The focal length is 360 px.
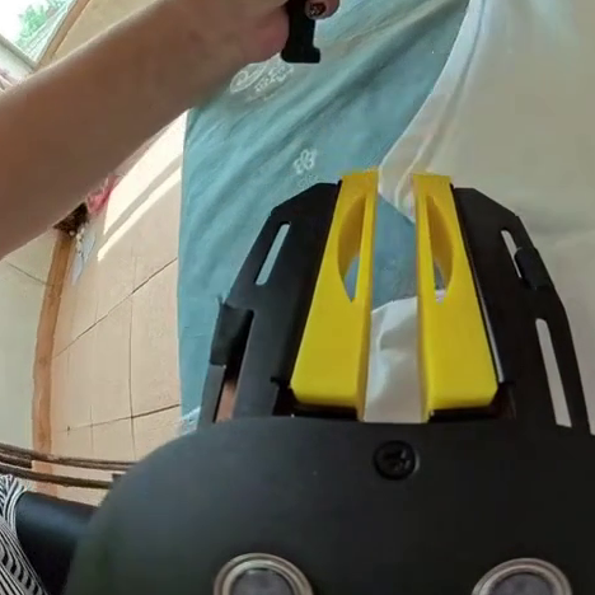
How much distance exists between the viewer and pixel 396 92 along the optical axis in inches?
8.99

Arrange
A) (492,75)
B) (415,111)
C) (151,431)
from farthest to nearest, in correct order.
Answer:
1. (151,431)
2. (415,111)
3. (492,75)

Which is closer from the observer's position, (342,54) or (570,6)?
(570,6)

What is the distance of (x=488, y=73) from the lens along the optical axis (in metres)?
0.174

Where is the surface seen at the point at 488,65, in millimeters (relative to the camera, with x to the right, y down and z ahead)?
(121, -148, 174)

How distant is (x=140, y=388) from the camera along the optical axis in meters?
1.565

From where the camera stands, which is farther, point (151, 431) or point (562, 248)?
point (151, 431)

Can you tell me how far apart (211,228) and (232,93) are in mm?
180

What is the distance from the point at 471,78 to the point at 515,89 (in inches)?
1.36

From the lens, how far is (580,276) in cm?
13.1

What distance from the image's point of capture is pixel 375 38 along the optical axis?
0.255 meters

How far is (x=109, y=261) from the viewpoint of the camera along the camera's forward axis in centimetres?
211.3

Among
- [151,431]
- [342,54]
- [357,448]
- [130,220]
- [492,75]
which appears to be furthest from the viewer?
[130,220]

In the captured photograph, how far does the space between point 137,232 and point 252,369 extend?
207.3cm

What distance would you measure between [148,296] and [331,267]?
5.625 feet

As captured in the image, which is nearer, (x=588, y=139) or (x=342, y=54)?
(x=588, y=139)

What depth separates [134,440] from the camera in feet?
5.119

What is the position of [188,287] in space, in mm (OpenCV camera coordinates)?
(-102, -5, 338)

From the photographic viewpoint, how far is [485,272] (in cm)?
7.6

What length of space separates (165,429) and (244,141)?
4.423ft

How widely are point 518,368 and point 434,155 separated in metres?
0.174

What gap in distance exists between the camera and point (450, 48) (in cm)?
20.2

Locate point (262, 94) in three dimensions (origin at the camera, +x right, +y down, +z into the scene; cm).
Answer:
(-4.7, -21.1, 34.5)
